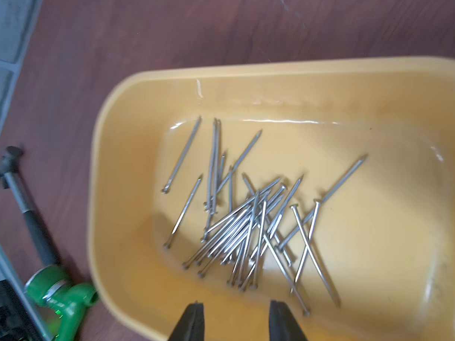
> Does the TCP fall short of the yellow storage box seen at column 94, row 228 after 12 centimeters along its heading?
no
> Should the hand be moved left or right to match up with the yellow storage box seen at column 94, row 228? Answer in a sentence.
That's left.
